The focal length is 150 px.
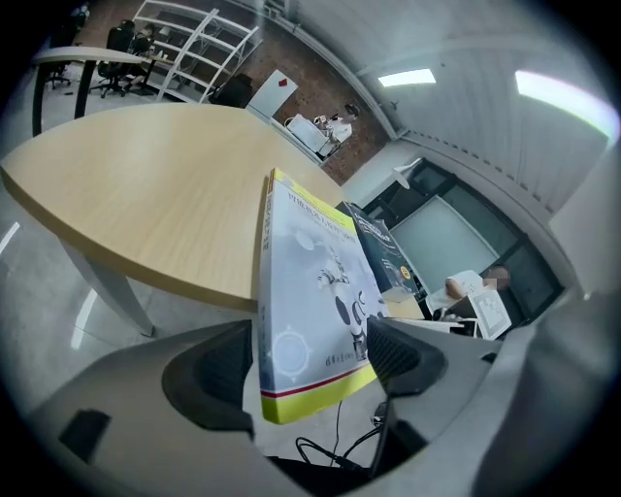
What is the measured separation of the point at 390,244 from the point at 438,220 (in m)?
2.66

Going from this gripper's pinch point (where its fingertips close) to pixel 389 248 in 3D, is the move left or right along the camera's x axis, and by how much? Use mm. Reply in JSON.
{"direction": "right", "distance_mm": 197}

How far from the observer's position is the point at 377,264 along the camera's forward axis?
244 mm

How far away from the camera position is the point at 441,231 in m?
1.96

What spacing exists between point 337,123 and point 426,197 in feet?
6.74

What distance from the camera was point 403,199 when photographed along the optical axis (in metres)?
2.76

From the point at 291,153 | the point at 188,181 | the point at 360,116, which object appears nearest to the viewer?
the point at 188,181

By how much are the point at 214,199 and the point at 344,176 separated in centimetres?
435.7

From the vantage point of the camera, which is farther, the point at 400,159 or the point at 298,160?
the point at 400,159

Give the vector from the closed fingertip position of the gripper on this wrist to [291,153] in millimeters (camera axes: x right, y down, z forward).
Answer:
(-80, -432, 411)

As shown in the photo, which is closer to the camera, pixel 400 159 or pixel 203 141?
pixel 203 141

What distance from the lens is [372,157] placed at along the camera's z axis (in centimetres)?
347.1

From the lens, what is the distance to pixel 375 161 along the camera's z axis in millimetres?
3302

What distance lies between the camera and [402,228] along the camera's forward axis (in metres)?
2.55

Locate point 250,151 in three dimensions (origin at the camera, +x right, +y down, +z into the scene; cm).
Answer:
(-11.4, -18.8, 24.2)

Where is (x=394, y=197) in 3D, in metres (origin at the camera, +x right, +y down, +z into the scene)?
(1.927, -1.171, 2.963)

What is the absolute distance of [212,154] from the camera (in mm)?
150

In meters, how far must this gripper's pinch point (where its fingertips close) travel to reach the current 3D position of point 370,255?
0.19

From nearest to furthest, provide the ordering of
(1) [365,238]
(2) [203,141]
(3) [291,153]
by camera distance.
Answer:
(2) [203,141], (1) [365,238], (3) [291,153]

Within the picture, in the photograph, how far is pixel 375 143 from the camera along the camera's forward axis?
319.4 centimetres

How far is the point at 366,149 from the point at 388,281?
433.6 cm

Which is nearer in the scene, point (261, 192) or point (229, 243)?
point (229, 243)

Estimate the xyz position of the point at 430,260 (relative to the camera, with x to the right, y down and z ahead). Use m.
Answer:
(1.959, 0.191, 1.984)

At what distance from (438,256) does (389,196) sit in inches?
69.58

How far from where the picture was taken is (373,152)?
339.0 centimetres

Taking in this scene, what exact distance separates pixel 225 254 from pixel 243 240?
0.02 metres
